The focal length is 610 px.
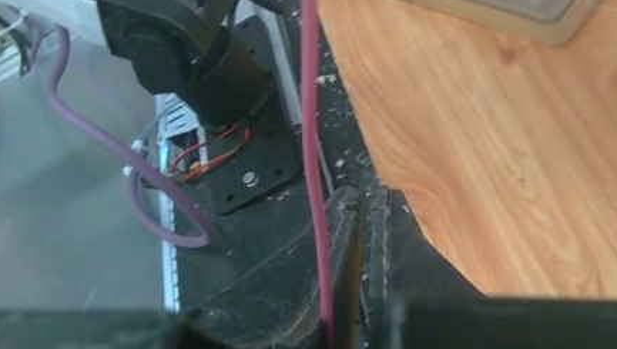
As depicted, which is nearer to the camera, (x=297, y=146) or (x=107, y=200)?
(x=297, y=146)

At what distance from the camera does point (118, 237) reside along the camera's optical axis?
49.6 cm

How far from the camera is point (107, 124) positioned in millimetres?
589

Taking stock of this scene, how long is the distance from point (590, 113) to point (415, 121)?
0.382 feet

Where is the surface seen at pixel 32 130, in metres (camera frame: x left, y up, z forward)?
(0.273, 0.046, 0.649)

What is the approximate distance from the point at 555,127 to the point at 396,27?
166 mm

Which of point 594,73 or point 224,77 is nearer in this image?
point 594,73

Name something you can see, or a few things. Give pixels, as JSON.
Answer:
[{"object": "red cable", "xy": [308, 47]}]

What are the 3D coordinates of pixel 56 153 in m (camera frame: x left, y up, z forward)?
(0.232, 0.022, 0.603)

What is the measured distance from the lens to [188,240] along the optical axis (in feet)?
1.46

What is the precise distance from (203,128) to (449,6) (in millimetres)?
217

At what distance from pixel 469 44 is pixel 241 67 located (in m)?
0.17

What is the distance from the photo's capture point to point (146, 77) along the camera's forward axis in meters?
0.43

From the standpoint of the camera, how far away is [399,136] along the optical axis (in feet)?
1.36

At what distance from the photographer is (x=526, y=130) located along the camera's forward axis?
1.201 ft

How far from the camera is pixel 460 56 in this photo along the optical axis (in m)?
0.42

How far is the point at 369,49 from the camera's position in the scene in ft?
1.56

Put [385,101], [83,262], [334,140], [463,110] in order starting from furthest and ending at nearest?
[83,262], [334,140], [385,101], [463,110]
